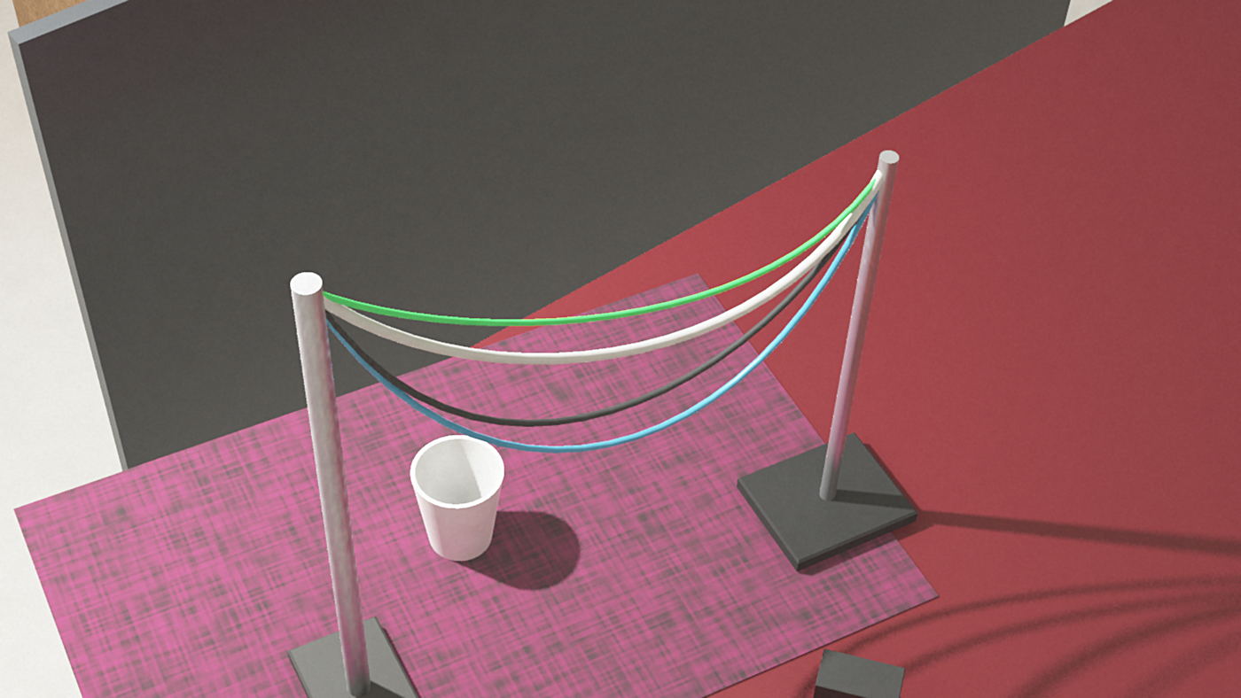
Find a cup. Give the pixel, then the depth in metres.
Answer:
(458,484), 1.533 metres

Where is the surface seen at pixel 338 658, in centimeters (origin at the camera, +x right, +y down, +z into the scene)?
(-21.8, 23.9, 143.9)

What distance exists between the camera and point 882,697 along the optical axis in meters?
1.402

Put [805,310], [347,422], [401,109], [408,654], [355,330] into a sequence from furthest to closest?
[355,330] → [401,109] → [347,422] → [408,654] → [805,310]

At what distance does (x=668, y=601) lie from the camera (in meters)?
1.503

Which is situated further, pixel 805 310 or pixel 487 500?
pixel 487 500

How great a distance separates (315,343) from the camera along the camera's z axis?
1.125 m

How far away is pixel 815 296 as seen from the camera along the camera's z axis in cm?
135.5

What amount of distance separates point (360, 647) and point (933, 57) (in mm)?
1422

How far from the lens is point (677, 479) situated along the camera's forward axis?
1.588 m

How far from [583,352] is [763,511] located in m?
0.339

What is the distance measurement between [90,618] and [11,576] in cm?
94.3

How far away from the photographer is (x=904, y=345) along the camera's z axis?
1705 mm

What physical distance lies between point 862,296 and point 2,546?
1.421m

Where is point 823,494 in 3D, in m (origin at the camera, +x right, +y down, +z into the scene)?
(0.170, 0.122, 1.555)

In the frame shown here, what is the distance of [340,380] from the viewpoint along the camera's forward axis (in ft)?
6.885

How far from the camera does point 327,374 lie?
1.150 metres

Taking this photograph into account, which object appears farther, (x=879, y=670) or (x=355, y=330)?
(x=355, y=330)
